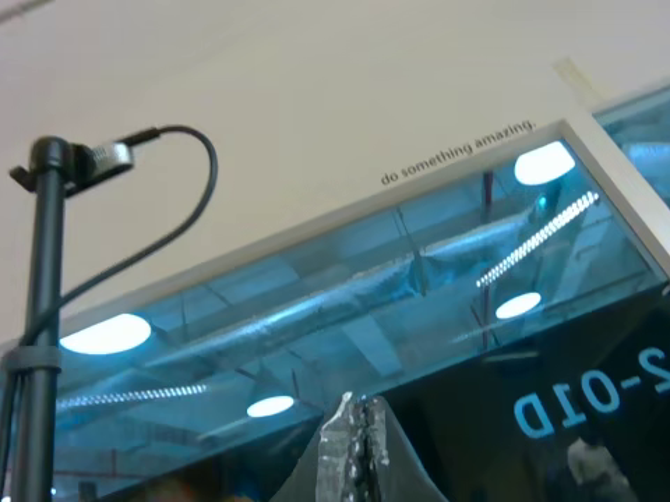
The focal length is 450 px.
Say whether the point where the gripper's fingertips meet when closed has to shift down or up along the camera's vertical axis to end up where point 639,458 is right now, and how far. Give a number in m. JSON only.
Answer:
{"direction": "down", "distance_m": 0.379}

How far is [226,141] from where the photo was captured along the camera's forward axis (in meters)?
1.42

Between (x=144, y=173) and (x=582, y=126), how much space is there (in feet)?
4.22

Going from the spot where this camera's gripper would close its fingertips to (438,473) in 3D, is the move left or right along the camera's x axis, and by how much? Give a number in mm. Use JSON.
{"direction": "right", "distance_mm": 220}

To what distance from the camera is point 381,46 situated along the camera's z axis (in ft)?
4.75

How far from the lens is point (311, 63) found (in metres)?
1.48

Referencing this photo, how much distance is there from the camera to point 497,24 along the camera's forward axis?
139.3 centimetres

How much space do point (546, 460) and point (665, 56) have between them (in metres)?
1.17

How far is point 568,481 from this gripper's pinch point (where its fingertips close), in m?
1.00

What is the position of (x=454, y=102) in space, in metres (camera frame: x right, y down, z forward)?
(0.348, -0.432, 1.293)

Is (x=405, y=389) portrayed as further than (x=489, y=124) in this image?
No

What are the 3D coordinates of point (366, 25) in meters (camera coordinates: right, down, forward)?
(0.107, -0.755, 1.505)

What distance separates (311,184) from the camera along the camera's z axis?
1271 millimetres

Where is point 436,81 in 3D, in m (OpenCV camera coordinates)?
(0.306, -0.511, 1.341)

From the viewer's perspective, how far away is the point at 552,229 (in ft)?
3.97

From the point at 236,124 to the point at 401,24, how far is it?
0.64 meters

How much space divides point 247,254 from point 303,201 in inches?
8.22

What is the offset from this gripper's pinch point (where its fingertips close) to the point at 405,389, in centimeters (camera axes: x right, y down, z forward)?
(16.5, 29.9, 98.6)

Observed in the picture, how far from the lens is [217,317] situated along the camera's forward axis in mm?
1531

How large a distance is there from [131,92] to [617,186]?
1.56 metres

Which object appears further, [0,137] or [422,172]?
[0,137]

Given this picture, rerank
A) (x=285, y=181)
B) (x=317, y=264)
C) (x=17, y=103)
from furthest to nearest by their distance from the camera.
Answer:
(x=17, y=103) > (x=317, y=264) > (x=285, y=181)

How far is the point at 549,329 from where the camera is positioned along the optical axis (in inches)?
40.10

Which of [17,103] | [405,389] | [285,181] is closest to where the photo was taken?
[405,389]

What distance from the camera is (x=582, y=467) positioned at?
0.88m

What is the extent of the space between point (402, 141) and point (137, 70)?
1.04 metres
